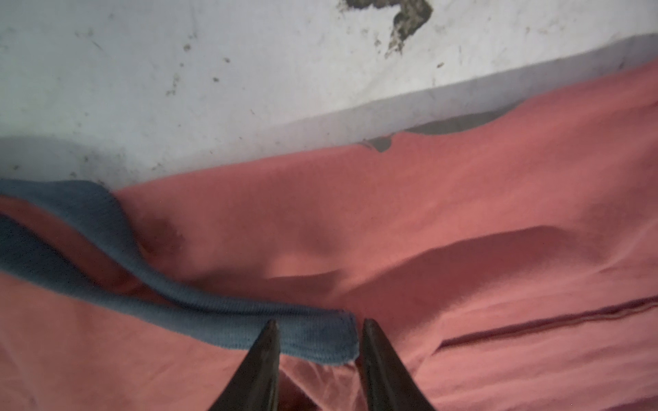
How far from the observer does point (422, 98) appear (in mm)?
90

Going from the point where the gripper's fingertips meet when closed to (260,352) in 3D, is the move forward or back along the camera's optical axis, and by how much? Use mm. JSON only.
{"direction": "back", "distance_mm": 20}

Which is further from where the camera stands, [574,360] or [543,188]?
[574,360]

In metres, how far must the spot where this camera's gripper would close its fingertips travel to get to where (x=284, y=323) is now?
0.022

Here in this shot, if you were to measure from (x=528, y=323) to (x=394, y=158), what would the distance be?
4.84 inches

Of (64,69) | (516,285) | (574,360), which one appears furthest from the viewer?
(574,360)

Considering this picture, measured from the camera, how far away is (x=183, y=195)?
3.68 inches

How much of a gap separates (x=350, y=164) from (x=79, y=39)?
0.101 meters

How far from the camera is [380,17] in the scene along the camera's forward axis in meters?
0.080

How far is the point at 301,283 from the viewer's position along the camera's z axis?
4.35 inches

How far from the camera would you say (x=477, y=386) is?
0.470 ft

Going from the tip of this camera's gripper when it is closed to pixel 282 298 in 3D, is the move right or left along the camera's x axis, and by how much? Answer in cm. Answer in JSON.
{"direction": "left", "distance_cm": 2.1}

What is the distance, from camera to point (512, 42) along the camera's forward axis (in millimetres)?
85

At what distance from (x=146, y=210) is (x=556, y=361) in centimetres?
23.8

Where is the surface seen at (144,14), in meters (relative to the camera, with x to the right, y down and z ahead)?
(-0.060, -0.058, 0.076)

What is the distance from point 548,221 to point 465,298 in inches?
1.92

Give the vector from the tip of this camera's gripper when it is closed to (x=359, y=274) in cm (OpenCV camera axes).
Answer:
(1.6, -1.8, 1.6)

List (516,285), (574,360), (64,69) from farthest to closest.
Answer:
(574,360) > (516,285) > (64,69)

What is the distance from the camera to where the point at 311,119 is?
0.295ft

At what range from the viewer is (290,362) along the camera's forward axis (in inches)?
4.73

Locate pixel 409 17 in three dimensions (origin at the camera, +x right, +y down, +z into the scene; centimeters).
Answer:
(3.0, -6.1, 8.1)

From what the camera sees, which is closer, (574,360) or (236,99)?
(236,99)

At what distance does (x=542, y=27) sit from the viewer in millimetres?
84

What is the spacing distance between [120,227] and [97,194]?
0.014m

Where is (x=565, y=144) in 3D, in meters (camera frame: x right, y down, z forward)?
(0.097, -0.022, 0.093)

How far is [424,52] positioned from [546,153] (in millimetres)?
63

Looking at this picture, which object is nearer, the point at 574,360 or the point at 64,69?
the point at 64,69
